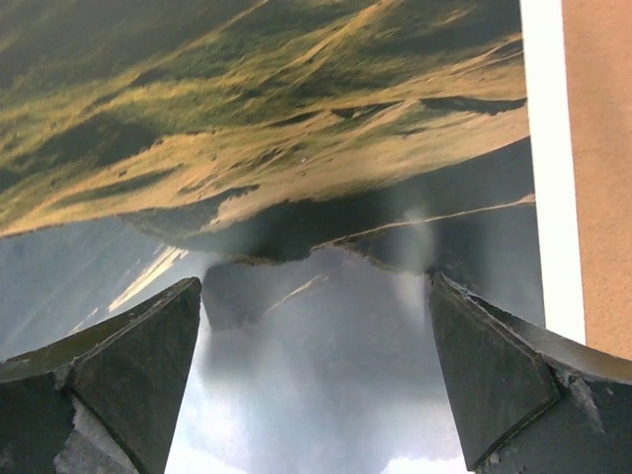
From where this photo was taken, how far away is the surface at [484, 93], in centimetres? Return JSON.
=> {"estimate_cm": 15.0}
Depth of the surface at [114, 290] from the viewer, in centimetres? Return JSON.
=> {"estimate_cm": 16.4}
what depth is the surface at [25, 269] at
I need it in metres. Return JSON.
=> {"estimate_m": 0.166}
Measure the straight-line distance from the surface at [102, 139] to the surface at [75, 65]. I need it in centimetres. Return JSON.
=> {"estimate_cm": 2.9}
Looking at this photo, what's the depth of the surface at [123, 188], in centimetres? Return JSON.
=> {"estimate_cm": 16.1}
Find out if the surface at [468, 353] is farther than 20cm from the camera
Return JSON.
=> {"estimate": false}
